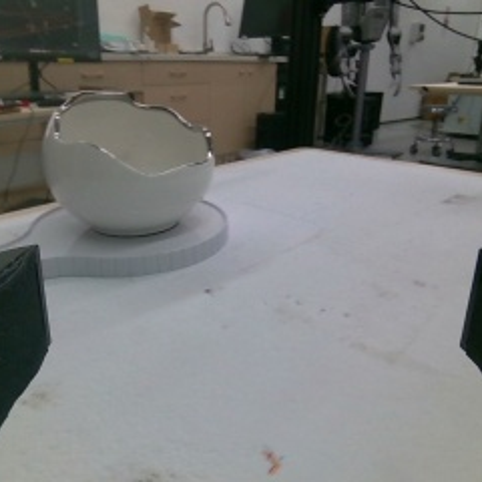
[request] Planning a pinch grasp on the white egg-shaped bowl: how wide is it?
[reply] Somewhere near 0.124 m.
